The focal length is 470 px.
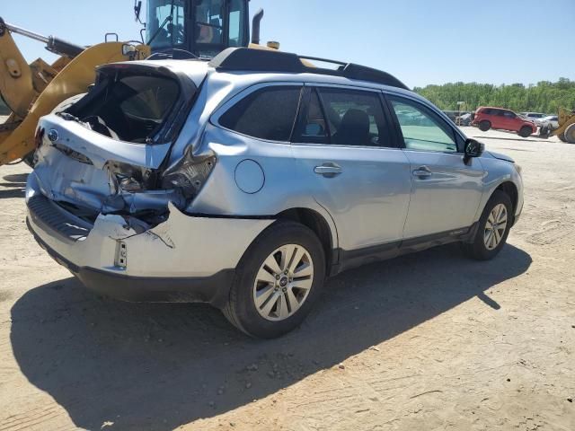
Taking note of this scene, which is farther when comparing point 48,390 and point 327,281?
point 327,281

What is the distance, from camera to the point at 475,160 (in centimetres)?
478

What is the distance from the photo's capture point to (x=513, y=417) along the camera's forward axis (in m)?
2.68

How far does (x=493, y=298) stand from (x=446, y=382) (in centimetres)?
162

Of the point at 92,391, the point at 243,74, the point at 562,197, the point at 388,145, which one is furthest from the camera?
the point at 562,197

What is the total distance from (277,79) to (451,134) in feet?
6.96

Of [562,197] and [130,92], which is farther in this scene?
[562,197]

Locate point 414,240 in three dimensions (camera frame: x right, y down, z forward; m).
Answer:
(1.14, 0.22, 4.24)

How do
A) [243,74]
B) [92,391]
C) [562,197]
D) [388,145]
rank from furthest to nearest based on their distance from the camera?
[562,197] > [388,145] > [243,74] > [92,391]

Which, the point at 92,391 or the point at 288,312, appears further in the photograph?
the point at 288,312

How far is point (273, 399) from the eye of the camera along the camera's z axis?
2719 millimetres

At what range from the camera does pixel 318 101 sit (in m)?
3.55

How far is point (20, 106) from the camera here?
8188mm

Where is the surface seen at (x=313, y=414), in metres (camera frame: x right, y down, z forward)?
(0.14, 1.09, 2.60)

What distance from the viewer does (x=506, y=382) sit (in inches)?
118

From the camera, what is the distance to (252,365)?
3018 mm

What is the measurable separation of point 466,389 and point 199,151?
2.17 m

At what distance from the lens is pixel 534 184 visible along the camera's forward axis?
10.6 m

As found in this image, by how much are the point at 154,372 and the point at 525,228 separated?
229 inches

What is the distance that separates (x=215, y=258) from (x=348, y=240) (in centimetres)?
118

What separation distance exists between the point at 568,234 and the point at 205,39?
6299mm

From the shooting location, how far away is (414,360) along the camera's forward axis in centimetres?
320

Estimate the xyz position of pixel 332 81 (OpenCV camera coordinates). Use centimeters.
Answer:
(36, -105, 372)
